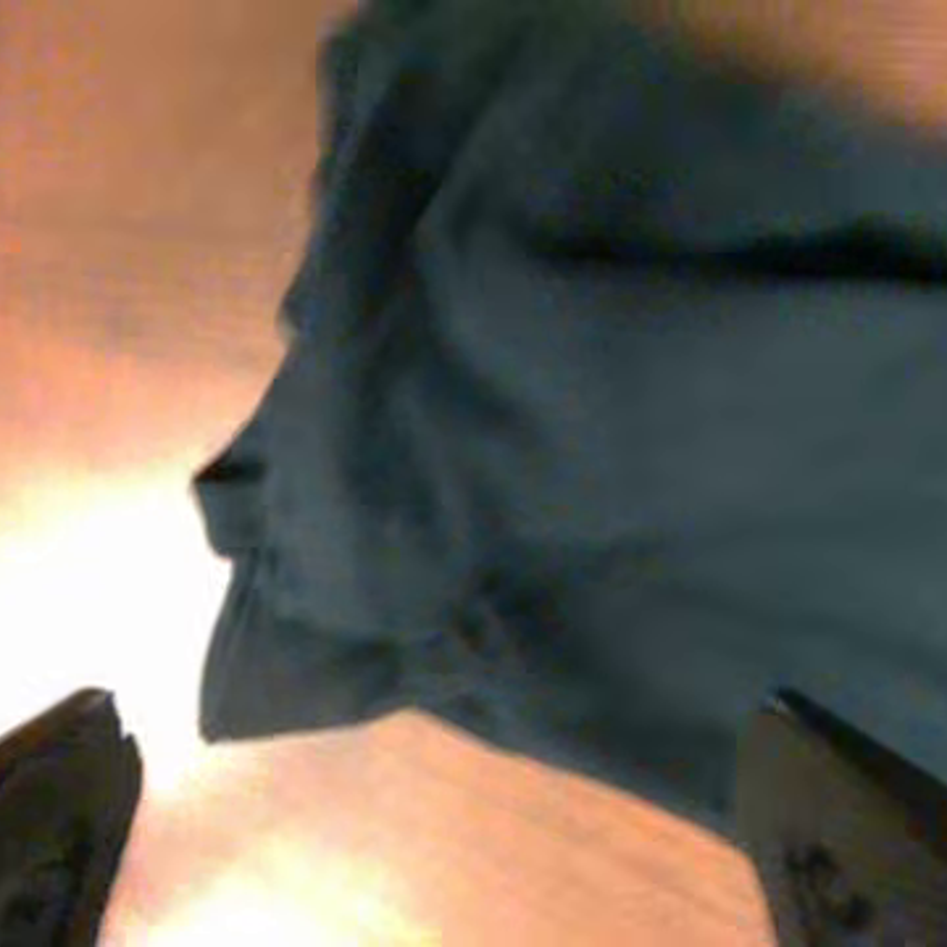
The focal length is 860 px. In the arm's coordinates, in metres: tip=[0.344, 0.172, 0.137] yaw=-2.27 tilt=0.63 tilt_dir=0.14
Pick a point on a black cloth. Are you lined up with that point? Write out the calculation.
Black cloth: pixel (772, 403)
Going straight down, the gripper lands at: (686, 605)
Error right in the image ≈ 0.020 m
Error up in the image ≈ 0.048 m
Image right, in the arm's axes = (cos(yaw), sin(yaw)) = (cos(-2.27), sin(-2.27)) = (-0.644, -0.765)
Image up, in the arm's axes = (-sin(yaw), cos(yaw)) = (0.765, -0.644)
Move = error right × image right + error up × image up = 0.020 × (-0.644, -0.765) + 0.048 × (0.765, -0.644) = (0.024, -0.046) m
Goal = tip + move = (0.344, 0.172) + (0.024, -0.046) = (0.368, 0.126) m
Distance to move = √(0.024² + (-0.046)²) = 0.052 m
Lined up (within 0.02 m)? 0.052 ≥ 0.02, so no
